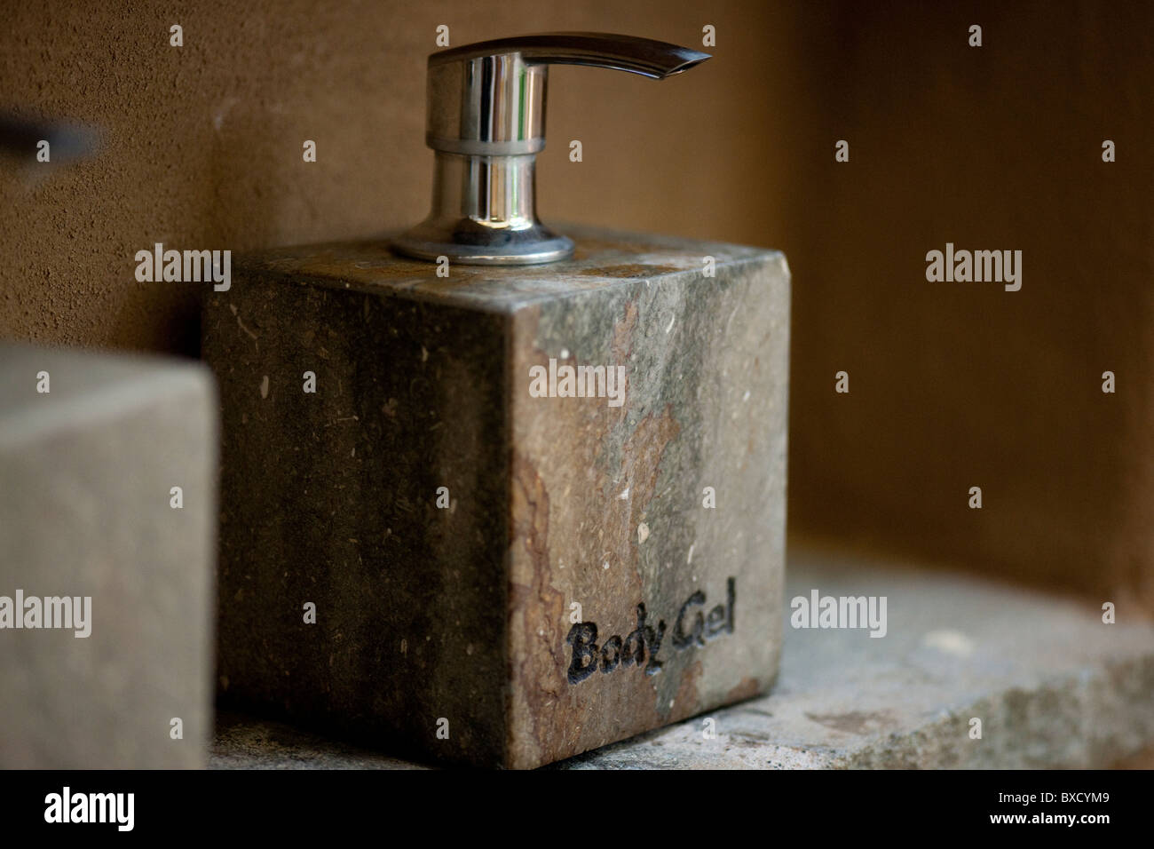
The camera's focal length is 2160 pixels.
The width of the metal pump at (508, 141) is 4.3 cm.
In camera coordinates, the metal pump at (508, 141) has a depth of 42.9 cm.
